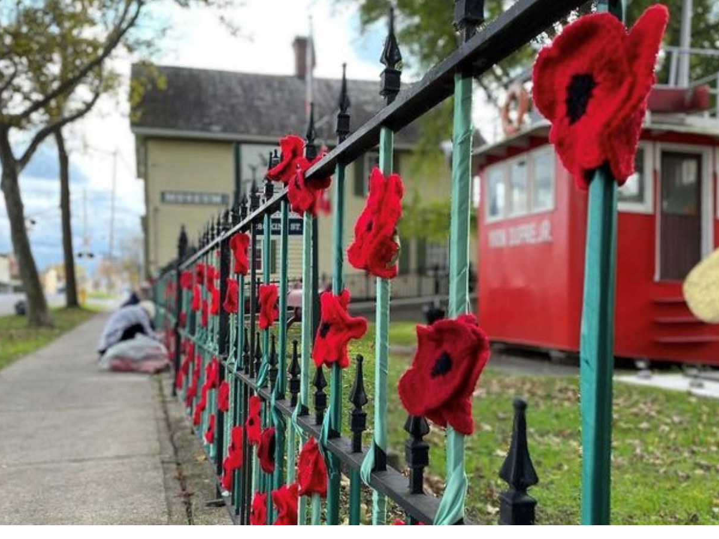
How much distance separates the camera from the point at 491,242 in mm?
12811

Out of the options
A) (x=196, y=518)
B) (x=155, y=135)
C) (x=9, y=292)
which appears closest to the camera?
(x=196, y=518)

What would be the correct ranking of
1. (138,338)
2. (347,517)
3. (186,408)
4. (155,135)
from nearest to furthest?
(347,517) → (186,408) → (138,338) → (155,135)

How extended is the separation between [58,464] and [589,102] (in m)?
4.26

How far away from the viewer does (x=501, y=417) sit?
6.36 m

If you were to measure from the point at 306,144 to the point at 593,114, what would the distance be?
1.46 m

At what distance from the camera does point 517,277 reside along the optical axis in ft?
39.2

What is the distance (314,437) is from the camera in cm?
192

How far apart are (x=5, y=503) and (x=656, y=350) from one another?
9241 millimetres

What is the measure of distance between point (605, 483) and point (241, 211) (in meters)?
2.55

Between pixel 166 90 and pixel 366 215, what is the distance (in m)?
26.2

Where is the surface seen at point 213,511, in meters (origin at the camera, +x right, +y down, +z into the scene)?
(-0.70, 1.16, 3.43)

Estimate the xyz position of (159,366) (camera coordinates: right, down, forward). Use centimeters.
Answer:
(-247, 119, 879)

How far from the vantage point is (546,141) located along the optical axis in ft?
35.4

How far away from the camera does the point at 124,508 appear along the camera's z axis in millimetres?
3436

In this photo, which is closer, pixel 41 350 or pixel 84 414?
pixel 84 414

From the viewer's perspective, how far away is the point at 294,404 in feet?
7.34

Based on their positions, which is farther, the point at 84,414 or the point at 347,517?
the point at 84,414

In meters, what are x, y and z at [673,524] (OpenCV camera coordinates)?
(1.54, 1.26, 3.63)

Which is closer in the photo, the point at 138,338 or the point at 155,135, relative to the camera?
the point at 138,338

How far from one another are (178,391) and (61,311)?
2292 cm

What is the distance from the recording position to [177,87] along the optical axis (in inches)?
1038

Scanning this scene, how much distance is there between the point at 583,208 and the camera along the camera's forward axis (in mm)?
10430
